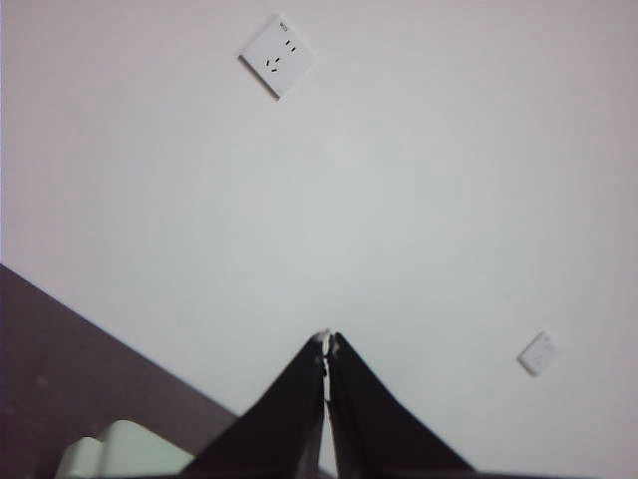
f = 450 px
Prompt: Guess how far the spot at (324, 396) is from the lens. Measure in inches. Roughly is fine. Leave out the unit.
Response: 4

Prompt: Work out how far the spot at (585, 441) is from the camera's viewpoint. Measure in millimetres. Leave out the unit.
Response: 1190

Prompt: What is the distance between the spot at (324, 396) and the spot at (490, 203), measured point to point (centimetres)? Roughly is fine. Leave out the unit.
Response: 89

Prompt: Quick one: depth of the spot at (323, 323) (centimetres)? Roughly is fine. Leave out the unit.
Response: 87

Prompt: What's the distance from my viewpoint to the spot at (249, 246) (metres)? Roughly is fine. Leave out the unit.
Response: 0.79

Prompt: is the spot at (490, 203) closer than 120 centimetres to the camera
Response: yes

